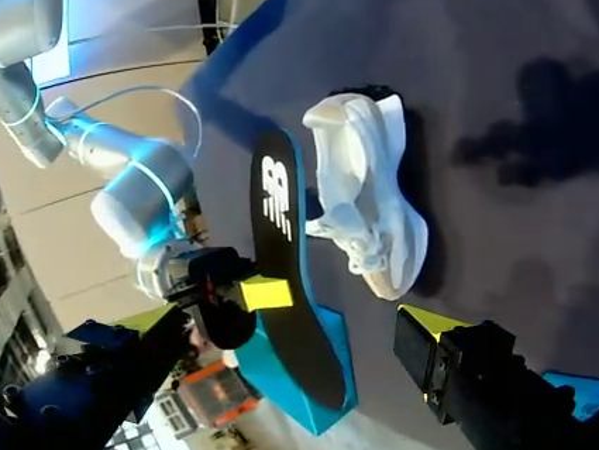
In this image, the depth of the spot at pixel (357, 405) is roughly 0.664 meters.
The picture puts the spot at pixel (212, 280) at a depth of 0.276 meters.
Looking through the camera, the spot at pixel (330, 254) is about 0.558 meters away.
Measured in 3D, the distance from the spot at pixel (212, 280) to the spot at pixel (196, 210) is 1.716 meters.
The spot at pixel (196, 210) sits 1.881 meters from the camera.
